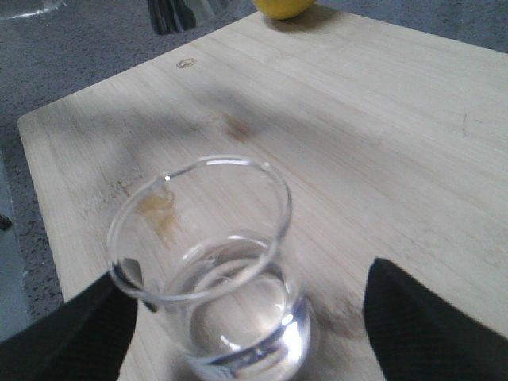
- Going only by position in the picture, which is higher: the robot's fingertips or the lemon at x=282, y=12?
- the lemon at x=282, y=12
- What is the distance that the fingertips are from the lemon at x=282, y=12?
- around 26.9 centimetres
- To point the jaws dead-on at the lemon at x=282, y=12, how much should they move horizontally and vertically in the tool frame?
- right by 2.5 centimetres, then up by 8.9 centimetres
